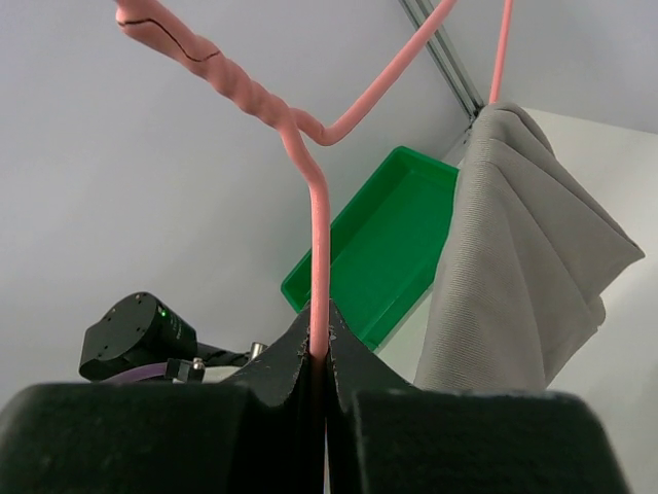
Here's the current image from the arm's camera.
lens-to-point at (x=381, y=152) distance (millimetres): 786
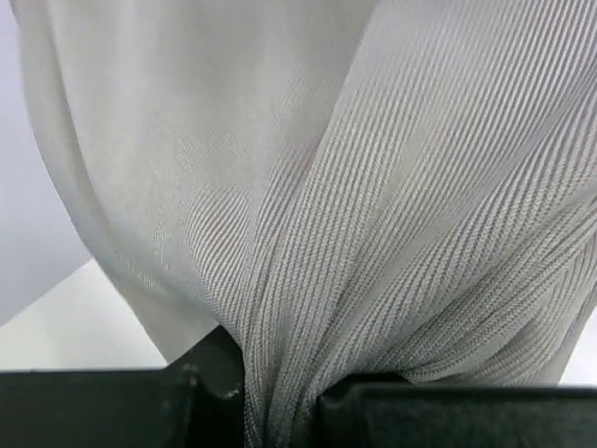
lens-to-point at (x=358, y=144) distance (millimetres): 78
